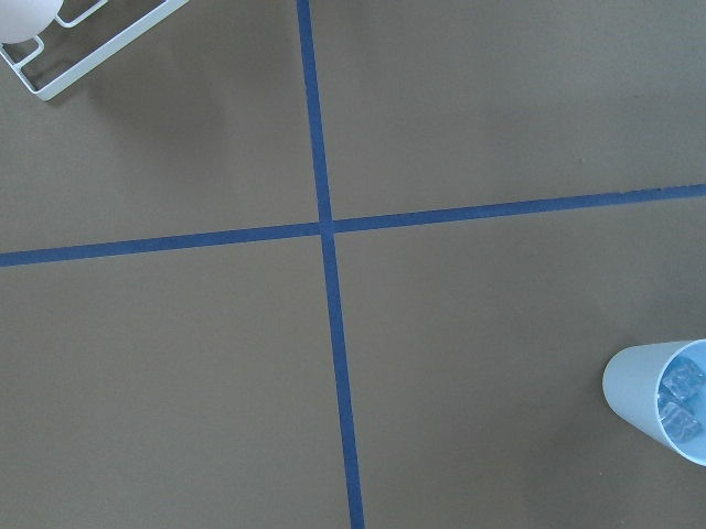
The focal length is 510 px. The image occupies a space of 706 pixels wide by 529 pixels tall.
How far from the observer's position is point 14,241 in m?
0.384

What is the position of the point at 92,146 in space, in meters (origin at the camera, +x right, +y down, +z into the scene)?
(-0.200, -0.093, 0.392)

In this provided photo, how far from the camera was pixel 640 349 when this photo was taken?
0.370 m

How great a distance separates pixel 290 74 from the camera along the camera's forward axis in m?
0.401

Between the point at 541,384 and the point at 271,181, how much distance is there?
0.258 m

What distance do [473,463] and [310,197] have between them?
0.774 feet

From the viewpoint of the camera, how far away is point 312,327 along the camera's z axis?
388 mm

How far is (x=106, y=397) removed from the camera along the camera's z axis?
379mm

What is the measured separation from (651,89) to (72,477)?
537 millimetres

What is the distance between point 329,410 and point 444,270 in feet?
0.450

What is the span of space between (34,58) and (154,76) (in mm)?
93

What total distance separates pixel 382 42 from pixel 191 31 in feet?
0.491

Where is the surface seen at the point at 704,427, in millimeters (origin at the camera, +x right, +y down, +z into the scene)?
(240, 109, 349)

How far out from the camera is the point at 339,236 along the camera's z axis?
39.4cm

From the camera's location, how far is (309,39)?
15.90 inches

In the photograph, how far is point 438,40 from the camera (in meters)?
0.408

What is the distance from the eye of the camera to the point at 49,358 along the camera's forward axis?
37.9 centimetres

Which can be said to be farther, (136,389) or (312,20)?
(312,20)

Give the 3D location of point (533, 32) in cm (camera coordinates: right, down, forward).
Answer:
(14.4, -18.9, 41.1)
